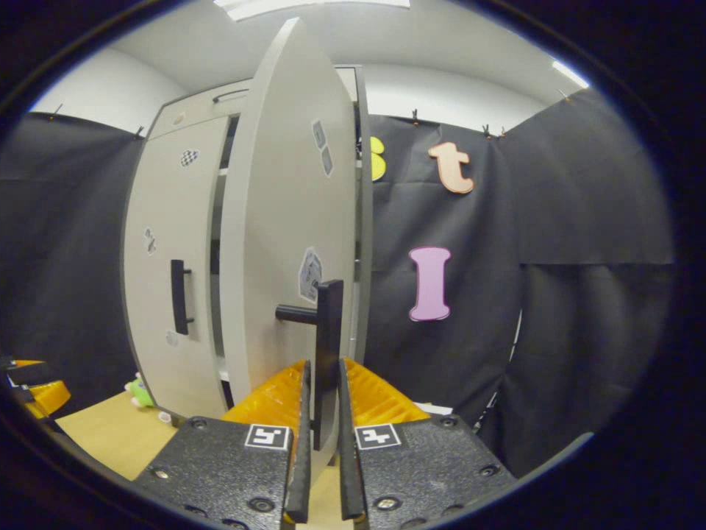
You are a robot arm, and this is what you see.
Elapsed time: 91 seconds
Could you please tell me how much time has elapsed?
91 seconds
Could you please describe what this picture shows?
A robot gripper is holding the black handle of a partly open, light-coloured cabinet door in a space lined with dark curtains.
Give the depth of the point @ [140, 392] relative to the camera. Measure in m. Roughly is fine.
0.44
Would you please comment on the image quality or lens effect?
The picture has strong fisheye distortion with dark, rounded edges.
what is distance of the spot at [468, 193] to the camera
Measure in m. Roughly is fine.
0.89
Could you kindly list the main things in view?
There is a gripper, a pale cabinet with black handles, dark curtains, colourful letter shapes, stickers and ceiling lights.
